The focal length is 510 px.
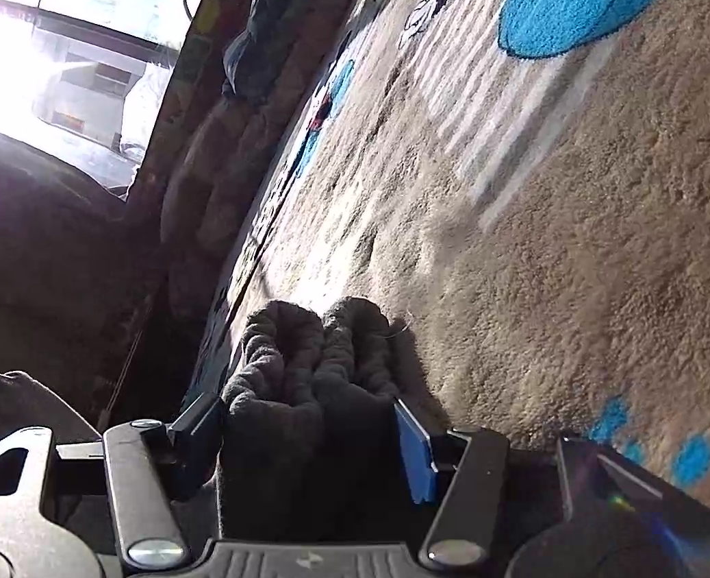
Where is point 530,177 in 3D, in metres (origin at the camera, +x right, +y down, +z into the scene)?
(0.057, -0.035, 0.155)

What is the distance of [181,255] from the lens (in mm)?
1625

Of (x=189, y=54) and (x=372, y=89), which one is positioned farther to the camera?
(x=189, y=54)

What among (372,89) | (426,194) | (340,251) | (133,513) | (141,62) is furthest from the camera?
(141,62)

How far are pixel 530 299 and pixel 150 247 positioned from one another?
2.103 m

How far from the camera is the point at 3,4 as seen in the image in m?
1.455

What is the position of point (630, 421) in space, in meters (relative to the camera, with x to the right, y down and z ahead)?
(0.055, 0.026, 0.089)

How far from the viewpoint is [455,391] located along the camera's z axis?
5.89 inches

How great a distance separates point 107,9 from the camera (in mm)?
1562

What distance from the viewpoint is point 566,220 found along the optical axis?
131 millimetres

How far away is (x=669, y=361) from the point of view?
0.085 m

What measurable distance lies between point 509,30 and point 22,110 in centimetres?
216.9

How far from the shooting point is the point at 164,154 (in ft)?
5.727

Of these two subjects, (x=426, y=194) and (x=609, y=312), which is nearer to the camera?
(x=609, y=312)

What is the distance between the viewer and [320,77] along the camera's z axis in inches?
38.52

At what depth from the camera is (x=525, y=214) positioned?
151 millimetres

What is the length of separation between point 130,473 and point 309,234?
0.389 m

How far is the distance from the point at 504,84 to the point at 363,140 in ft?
0.718

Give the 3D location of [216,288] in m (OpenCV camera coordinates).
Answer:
(-0.427, -0.002, 1.537)

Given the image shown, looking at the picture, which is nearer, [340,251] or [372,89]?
[340,251]

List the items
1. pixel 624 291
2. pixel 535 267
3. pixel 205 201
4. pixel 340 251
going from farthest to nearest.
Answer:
pixel 205 201, pixel 340 251, pixel 535 267, pixel 624 291

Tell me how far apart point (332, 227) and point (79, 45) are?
5.984 ft

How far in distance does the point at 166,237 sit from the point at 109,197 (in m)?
0.384
